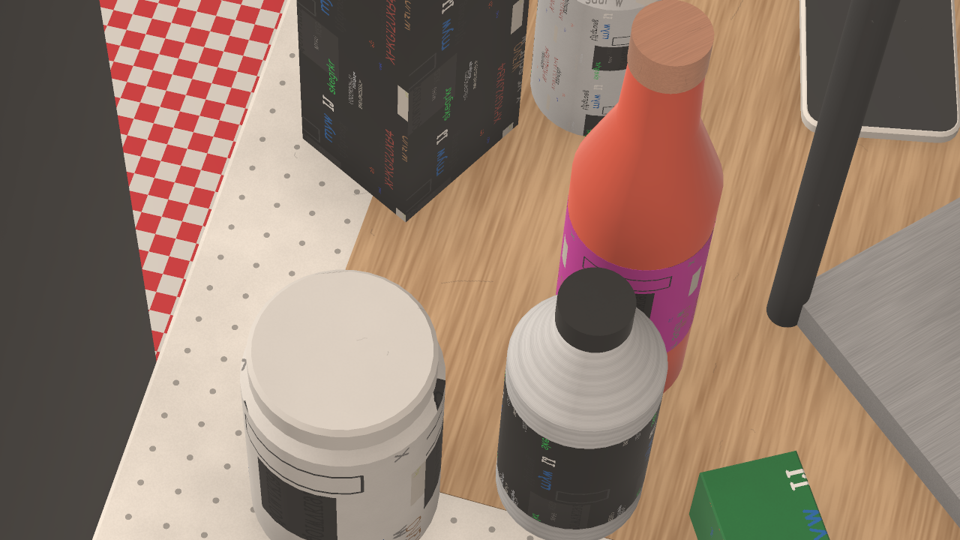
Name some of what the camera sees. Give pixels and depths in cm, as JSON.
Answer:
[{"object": "jar", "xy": [343, 410], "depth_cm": 90.2}]

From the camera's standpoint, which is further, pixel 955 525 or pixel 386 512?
pixel 955 525

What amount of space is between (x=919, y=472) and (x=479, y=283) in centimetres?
21.1

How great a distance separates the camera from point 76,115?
162.7cm

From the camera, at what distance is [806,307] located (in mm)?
1057

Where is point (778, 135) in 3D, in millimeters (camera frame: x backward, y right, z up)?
(-1126, 140, 63)

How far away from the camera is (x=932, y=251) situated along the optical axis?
3.526ft

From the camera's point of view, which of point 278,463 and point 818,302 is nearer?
point 278,463

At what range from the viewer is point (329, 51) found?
1034 mm

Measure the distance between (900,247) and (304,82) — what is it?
277mm

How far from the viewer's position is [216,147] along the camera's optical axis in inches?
86.23

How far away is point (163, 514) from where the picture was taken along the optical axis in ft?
3.324

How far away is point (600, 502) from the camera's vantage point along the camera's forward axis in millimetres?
981

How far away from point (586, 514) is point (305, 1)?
0.811 ft

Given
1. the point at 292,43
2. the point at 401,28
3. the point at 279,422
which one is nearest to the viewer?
the point at 279,422

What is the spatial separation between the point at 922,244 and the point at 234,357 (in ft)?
1.021

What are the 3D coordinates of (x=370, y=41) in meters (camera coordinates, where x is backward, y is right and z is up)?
(-1.000, -0.046, 0.095)

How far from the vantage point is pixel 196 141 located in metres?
2.193
